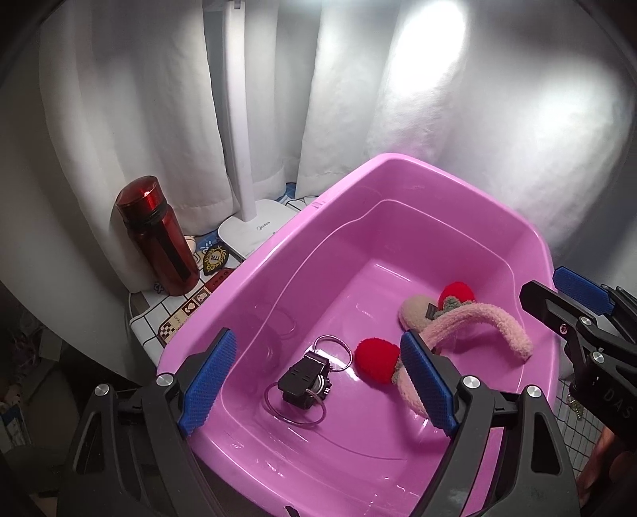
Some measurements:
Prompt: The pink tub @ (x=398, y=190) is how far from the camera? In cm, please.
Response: 30.1

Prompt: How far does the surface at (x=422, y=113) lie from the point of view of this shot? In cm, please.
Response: 22.3

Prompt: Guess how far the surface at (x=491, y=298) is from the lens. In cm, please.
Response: 27.9

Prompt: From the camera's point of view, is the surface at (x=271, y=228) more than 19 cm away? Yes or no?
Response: yes

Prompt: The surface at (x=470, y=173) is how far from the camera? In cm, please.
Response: 30.1

